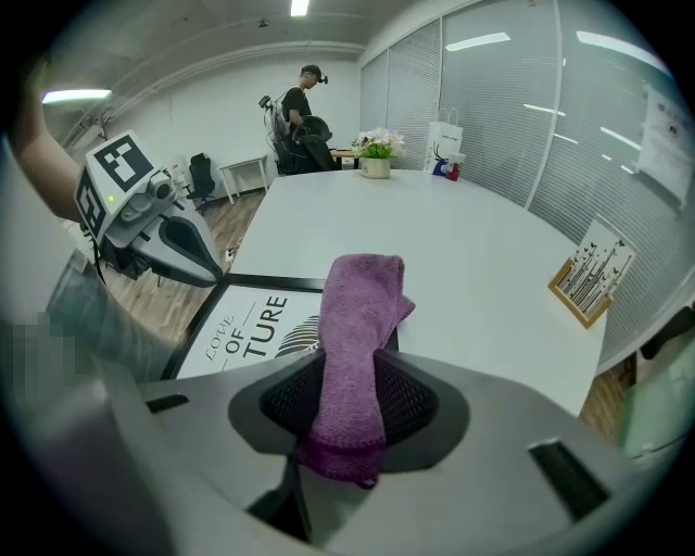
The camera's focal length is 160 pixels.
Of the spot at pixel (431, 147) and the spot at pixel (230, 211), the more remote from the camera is the spot at pixel (230, 211).
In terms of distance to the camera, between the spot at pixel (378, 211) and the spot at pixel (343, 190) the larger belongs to the spot at pixel (343, 190).
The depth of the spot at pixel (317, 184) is 541mm.
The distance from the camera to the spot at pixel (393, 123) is 1873mm.
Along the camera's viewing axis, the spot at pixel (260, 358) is 114mm out.
